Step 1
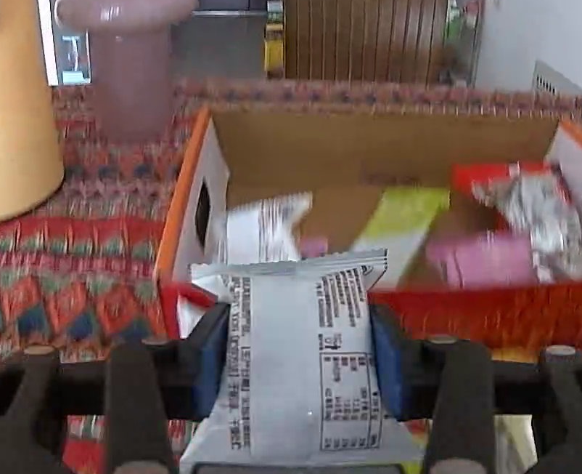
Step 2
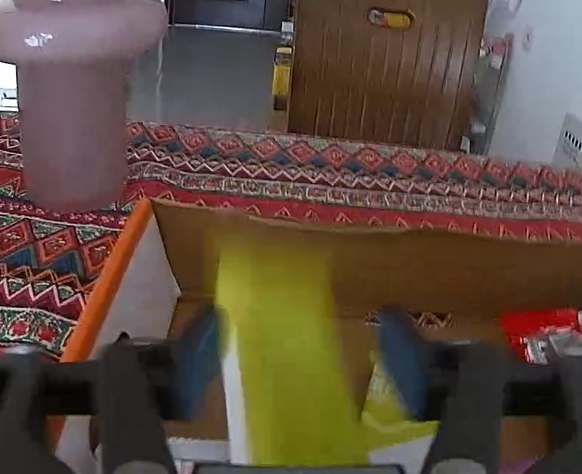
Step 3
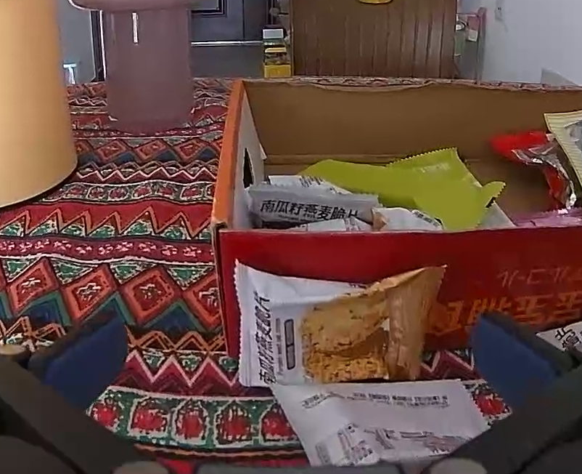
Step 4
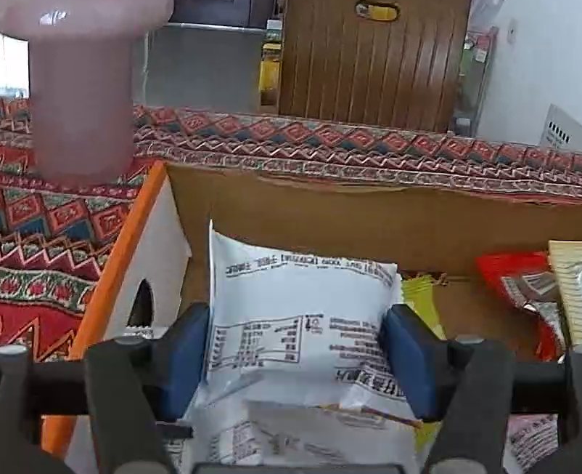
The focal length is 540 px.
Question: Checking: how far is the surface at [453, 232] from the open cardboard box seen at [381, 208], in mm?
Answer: about 52 millimetres

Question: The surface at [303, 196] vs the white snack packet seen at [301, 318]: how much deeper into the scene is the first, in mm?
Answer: about 186 millimetres

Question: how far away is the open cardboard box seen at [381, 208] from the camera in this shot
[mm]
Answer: about 334 millimetres

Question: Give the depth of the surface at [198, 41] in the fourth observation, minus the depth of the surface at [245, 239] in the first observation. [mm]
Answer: 3687 millimetres

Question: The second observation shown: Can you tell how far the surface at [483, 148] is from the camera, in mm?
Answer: about 2029 millimetres

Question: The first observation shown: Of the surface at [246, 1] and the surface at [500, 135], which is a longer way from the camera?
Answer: the surface at [246, 1]

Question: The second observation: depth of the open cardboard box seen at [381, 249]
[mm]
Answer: about 309 millimetres

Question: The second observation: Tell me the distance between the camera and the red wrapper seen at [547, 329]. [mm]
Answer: about 296 millimetres

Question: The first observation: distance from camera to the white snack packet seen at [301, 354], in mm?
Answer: about 128 millimetres

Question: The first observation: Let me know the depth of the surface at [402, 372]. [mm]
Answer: about 102 millimetres

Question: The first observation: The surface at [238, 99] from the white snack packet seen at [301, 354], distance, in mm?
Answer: about 578 millimetres

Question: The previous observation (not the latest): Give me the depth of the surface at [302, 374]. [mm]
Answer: about 218 millimetres

